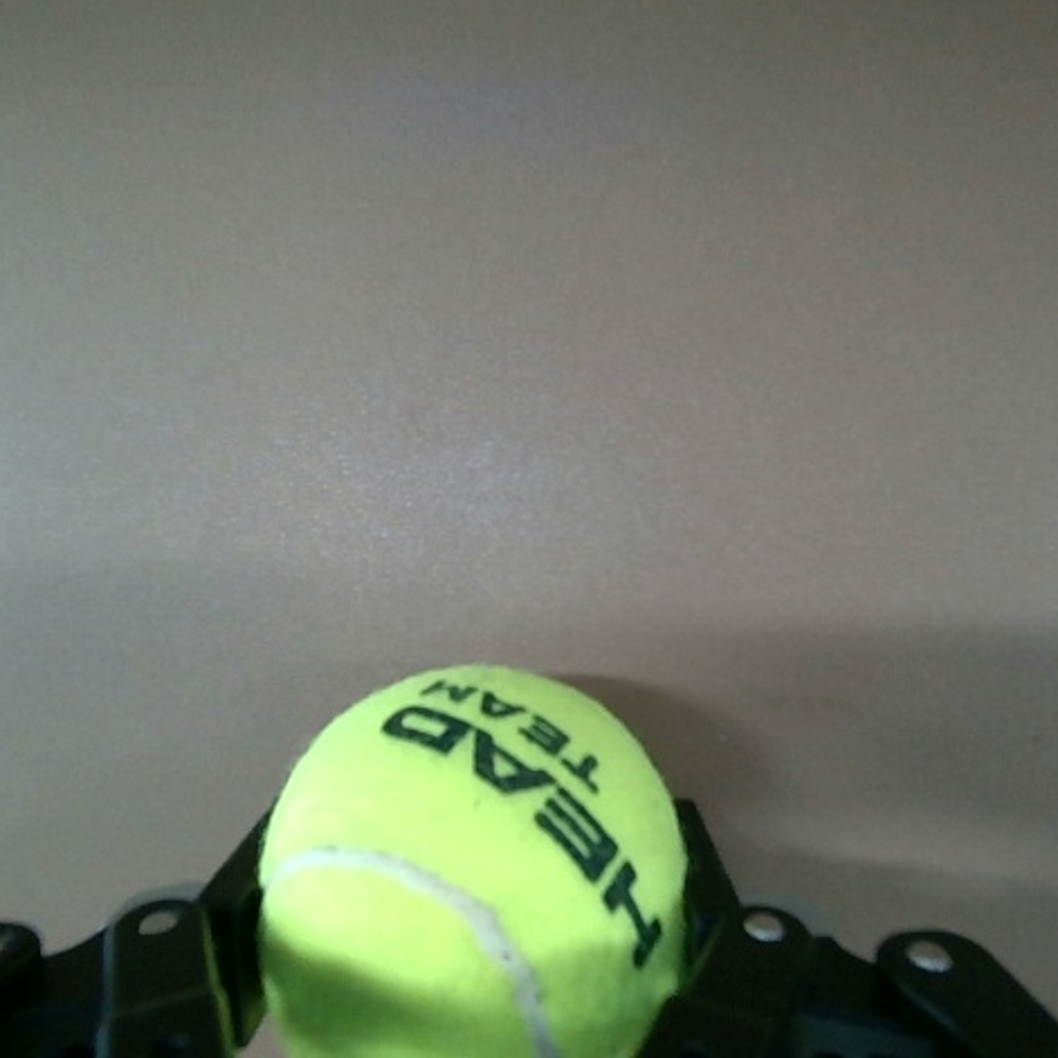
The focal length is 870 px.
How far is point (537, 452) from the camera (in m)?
0.17
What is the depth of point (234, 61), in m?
0.19
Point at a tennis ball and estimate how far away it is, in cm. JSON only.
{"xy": [477, 861], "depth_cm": 11.0}
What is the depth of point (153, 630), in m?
0.19
